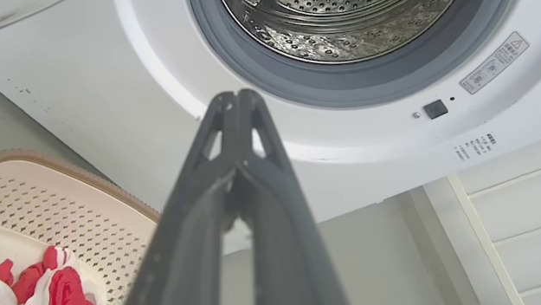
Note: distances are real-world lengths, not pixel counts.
| the spot at (86, 10) → the spot at (402, 172) length | 0.44 m |
| viewer distance to the spot at (428, 262) | 1.77 m |
| depth at the spot at (390, 223) | 1.65 m |
| distant one of the spot at (495, 203), the spot at (164, 109) | the spot at (495, 203) |
| camera depth of the spot at (402, 172) | 0.58 m |
